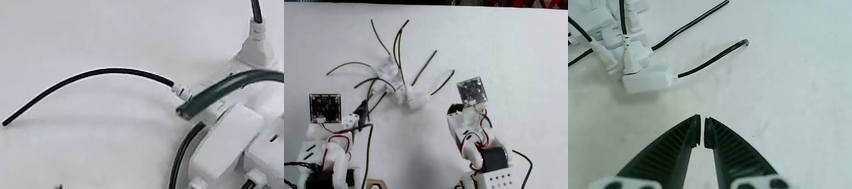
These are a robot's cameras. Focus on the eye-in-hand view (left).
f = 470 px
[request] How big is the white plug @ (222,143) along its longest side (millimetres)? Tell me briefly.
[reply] Around 53 mm, longest side.
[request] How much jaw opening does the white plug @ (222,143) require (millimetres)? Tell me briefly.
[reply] Looks like 19 mm.
